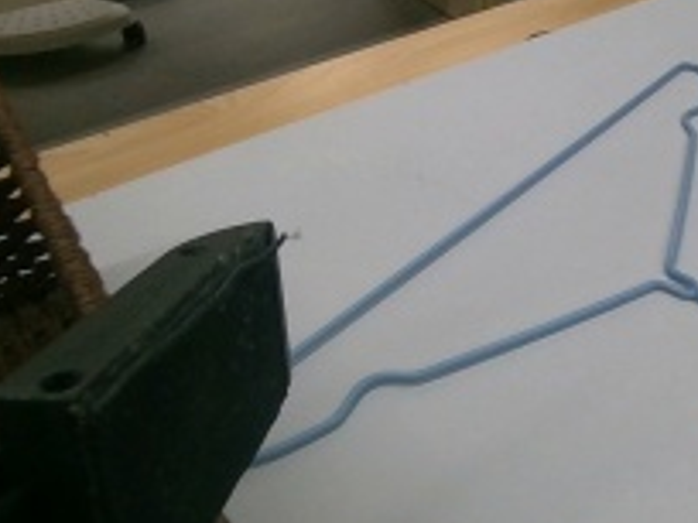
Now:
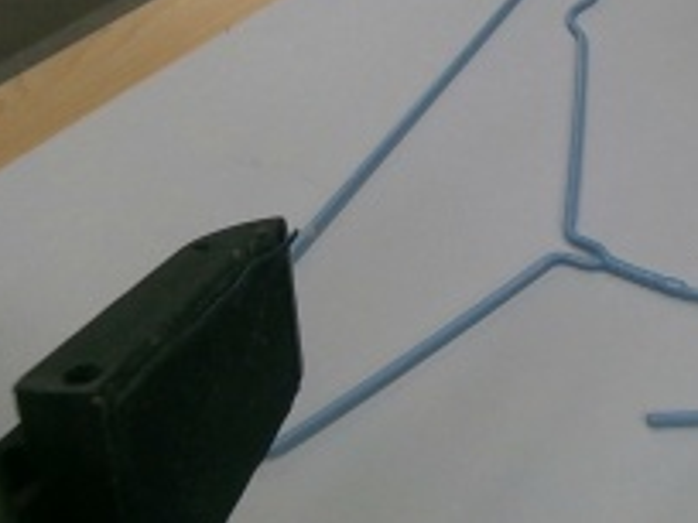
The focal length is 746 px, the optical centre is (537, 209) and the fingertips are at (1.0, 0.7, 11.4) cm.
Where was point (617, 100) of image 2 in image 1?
out of view
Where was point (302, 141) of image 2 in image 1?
[457, 170]
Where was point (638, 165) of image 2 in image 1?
out of view
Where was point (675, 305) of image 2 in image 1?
out of view
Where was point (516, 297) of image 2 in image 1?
[618, 308]
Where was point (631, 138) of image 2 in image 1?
out of view
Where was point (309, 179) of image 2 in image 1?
[461, 197]
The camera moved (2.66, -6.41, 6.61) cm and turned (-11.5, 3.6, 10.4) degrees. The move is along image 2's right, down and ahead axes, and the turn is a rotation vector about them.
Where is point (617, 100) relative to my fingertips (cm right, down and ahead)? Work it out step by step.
Match in image 1: out of view, so can't triangulate
Estimated depth: about 35.3 cm
Right of the camera = (x - centre x) * depth / focal length = (617 - 537) * 35.3 / 746 = 3.8 cm
Down from the camera = (y - centre y) * depth / focal length = (100 - 209) * 35.3 / 746 = -5.2 cm
From the fingertips = (right, down, depth) - fingertips = (3.8, -5.2, 35.3) - (1.0, 0.7, 11.4) = (2.8, -5.9, 23.9) cm
Would closing now pinch that exact spot? no
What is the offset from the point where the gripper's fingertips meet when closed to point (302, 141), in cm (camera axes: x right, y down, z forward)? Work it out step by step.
Match in image 1: (457, 170)
Lens distortion: small
Corrected for the turn = (457, 170) rotated by (11.5, -3.6, -10.4) degrees = (386, 36)
Disparity in y = 36 - 141 = -105 px
Pixels from centre = 36 - 209 = -173 px
Depth = (focal length * move down - pixels from centre * move ahead) / disparity = (746 * (-6.41) - (-173) * 6.61) / (-105) = (-4781.86 - (-1143.53)) / (-105) = -3638.33 / (-105) = 34.7 cm
Right of the camera = (x - centre x) * depth / focal length = (302 - 537) * 34.7 / 746 = -10.9 cm
Down from the camera = (y - centre y) * depth / focal length = (141 - 209) * 34.7 / 746 = -3.2 cm
From the fingertips = (right, down, depth) - fingertips = (-10.9, -3.2, 34.7) - (1.0, 0.7, 11.4) = (-11.9, -3.9, 23.3) cm
Would closing now pinch that exact spot? no
